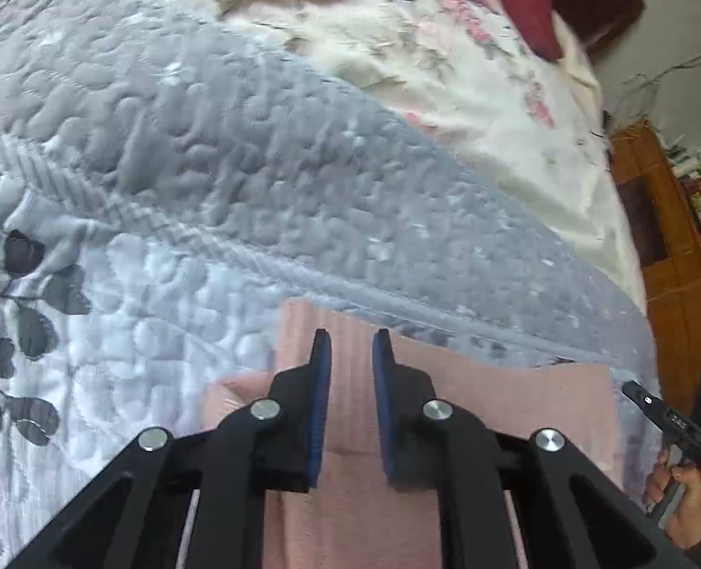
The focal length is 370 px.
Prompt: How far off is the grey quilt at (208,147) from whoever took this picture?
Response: 0.170 metres

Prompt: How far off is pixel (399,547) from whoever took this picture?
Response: 0.153 metres

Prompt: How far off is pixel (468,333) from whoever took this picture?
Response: 0.297 metres

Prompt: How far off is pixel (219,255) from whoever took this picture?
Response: 0.180 metres

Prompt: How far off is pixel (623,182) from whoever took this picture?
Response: 1.648 metres

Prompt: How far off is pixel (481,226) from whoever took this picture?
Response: 0.353 metres

